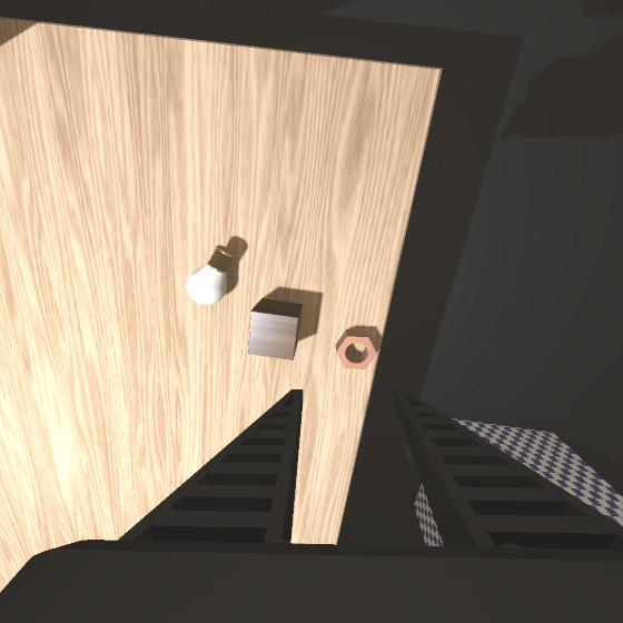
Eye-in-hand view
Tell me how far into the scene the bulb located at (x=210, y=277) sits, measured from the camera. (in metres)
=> Somewhere near 0.222 m.
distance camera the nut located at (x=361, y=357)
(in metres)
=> Roughly 0.257 m.
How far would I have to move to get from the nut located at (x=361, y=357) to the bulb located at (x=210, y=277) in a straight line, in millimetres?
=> roughly 151 mm
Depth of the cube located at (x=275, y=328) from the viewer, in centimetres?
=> Around 22.0 cm.
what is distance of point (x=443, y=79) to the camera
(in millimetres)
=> It's roughly 882 mm from the lens.
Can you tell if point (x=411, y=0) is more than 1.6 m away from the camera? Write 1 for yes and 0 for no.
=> 0
